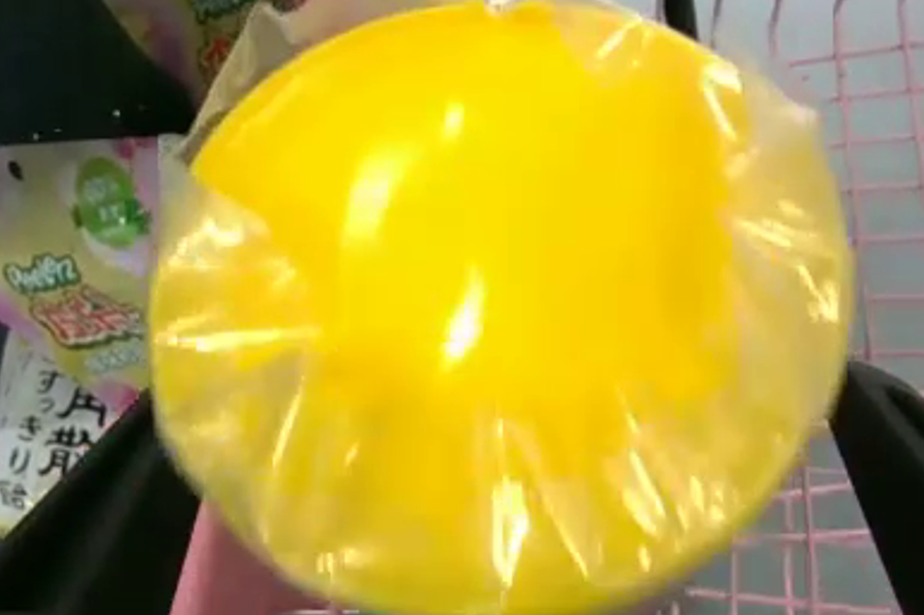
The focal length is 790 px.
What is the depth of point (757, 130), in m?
0.084
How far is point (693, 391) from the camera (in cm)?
7.3
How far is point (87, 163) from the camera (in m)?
0.299
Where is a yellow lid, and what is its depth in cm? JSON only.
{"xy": [503, 273], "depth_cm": 7.4}
